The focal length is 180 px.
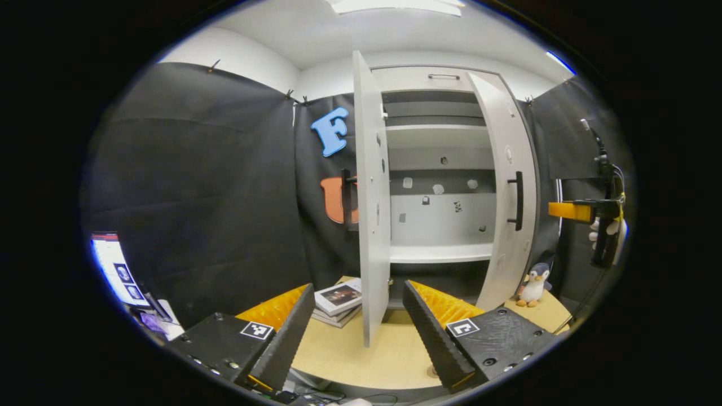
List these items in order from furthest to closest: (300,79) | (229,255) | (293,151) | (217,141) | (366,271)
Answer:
(300,79), (293,151), (229,255), (217,141), (366,271)

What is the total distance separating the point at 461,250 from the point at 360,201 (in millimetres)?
457

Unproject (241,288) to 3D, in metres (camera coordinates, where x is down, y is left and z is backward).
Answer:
(0.494, 0.622, -0.690)

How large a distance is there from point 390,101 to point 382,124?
20.6cm

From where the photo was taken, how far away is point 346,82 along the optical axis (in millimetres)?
1117

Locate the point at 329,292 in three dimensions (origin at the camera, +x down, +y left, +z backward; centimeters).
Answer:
(43.1, 13.8, -69.5)

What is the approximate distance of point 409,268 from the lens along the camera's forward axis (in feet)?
2.432

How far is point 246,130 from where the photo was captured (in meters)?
0.704

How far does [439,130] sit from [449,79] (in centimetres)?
22.2

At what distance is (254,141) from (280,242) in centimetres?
64.9

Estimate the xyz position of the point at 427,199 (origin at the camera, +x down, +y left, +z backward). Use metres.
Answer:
(-0.028, -0.277, -0.716)

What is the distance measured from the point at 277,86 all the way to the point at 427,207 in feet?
5.313

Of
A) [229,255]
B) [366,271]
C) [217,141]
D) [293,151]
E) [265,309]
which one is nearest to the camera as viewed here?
[265,309]

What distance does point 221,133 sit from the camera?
1.917ft

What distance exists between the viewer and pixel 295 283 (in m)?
1.013

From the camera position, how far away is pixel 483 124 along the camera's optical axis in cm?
59.0

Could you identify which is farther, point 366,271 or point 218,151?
point 218,151

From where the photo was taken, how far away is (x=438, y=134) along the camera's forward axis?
517 millimetres

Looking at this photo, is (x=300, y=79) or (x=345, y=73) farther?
(x=300, y=79)

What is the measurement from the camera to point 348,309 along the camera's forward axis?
608 mm

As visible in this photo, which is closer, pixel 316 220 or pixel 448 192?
pixel 448 192

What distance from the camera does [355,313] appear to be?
2.143 feet

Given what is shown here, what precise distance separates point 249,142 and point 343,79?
38.83 inches
